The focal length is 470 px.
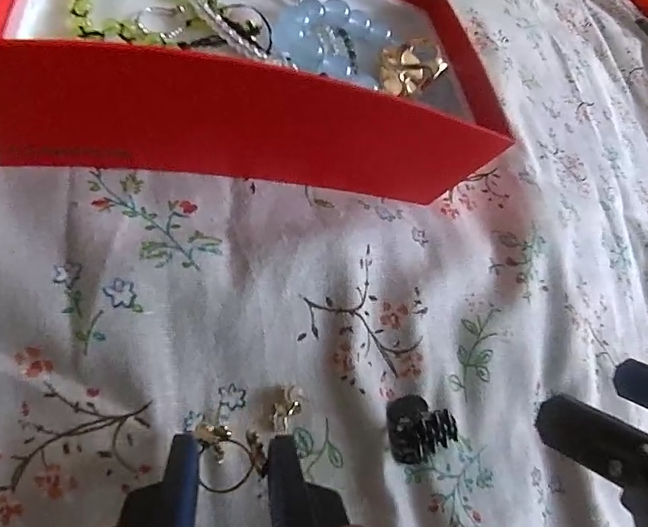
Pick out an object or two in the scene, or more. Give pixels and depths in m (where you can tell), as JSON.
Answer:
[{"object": "green bead bracelet", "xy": [113, 1]}, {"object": "blue bead bracelet", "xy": [326, 30]}, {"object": "red box", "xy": [218, 111], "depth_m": 0.131}, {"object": "gold ring", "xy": [222, 475]}, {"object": "small gold earring", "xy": [285, 405], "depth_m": 0.145}]

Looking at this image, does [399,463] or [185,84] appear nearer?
[185,84]

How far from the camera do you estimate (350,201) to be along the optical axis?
0.614 ft

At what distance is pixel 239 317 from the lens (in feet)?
0.476

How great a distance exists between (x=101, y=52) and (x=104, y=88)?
0.014m

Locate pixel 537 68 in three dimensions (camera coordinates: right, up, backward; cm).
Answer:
(17.4, 15.6, -32.3)

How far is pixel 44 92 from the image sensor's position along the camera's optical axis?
10.5 cm

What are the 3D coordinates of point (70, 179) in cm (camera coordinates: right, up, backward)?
(-8.1, 3.0, -13.6)

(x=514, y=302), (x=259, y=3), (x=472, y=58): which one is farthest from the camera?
(x=514, y=302)

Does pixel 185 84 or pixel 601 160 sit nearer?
pixel 185 84

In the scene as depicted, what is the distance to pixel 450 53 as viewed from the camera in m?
0.194

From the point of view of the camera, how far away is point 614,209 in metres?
0.307

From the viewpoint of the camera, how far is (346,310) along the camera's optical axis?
0.166 metres

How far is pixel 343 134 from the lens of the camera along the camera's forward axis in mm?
152

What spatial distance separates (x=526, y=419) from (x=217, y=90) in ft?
0.607

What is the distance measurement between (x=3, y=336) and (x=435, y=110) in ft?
0.490

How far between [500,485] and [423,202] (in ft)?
0.414

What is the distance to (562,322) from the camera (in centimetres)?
22.1
